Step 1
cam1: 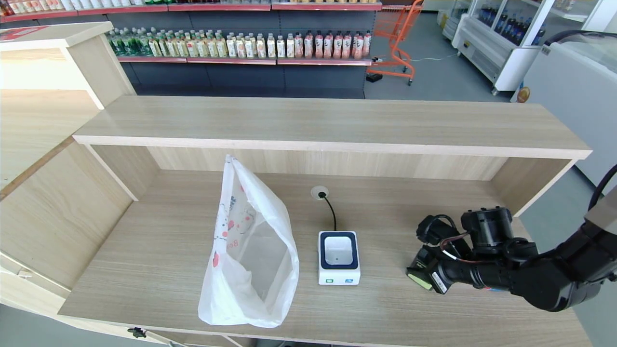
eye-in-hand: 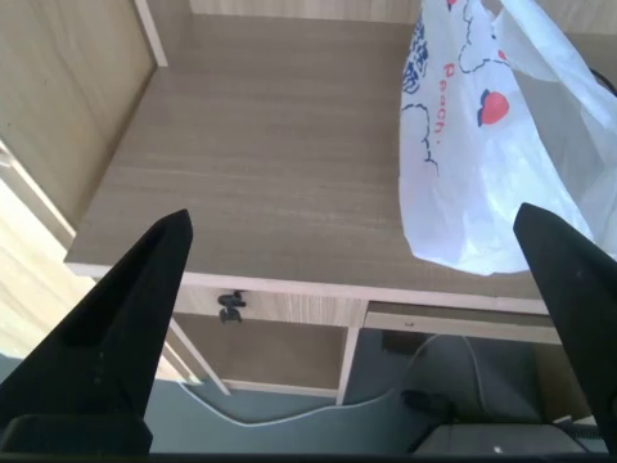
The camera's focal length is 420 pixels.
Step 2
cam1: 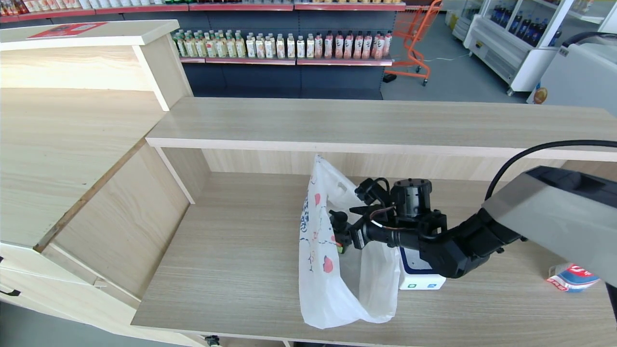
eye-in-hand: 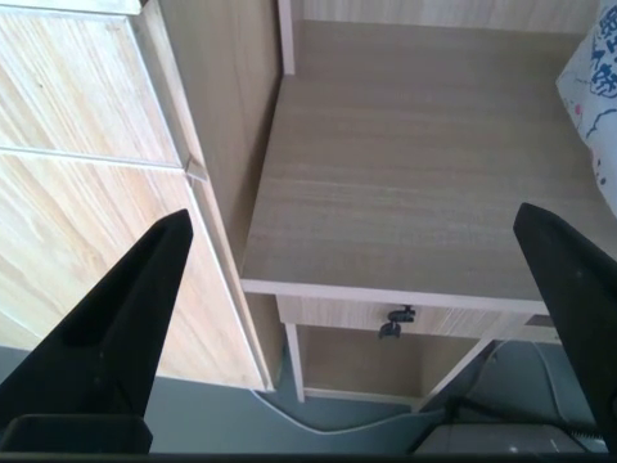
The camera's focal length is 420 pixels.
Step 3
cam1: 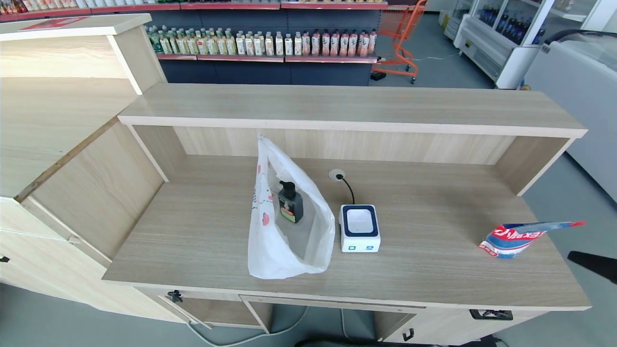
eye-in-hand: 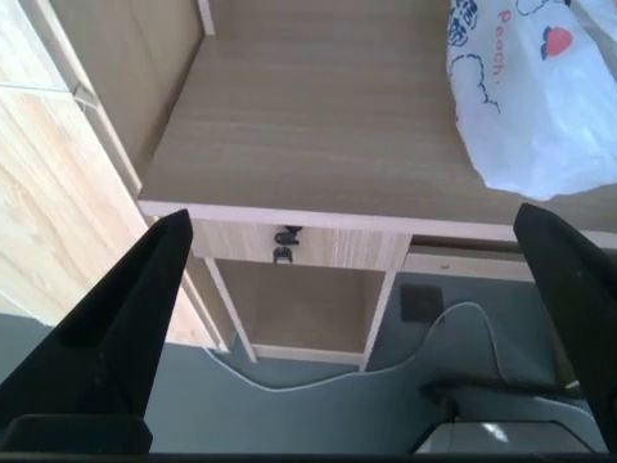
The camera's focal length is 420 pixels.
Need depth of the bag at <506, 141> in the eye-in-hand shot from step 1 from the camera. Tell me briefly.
Maybe 338 mm.
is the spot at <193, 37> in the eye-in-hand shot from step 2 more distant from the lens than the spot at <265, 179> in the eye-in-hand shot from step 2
No
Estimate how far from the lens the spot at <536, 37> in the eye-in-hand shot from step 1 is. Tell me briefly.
410 mm, roughly.
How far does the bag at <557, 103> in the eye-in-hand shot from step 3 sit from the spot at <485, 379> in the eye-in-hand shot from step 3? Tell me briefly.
I'd say 830 mm.
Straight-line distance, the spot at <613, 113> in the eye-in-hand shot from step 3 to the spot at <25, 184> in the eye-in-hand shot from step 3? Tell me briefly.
It comes to 655 mm.
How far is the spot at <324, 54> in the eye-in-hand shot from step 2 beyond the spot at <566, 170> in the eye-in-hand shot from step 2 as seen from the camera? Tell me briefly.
121 mm.
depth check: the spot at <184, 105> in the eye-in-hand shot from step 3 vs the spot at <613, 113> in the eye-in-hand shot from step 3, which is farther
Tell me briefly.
The spot at <184, 105> in the eye-in-hand shot from step 3 is more distant.
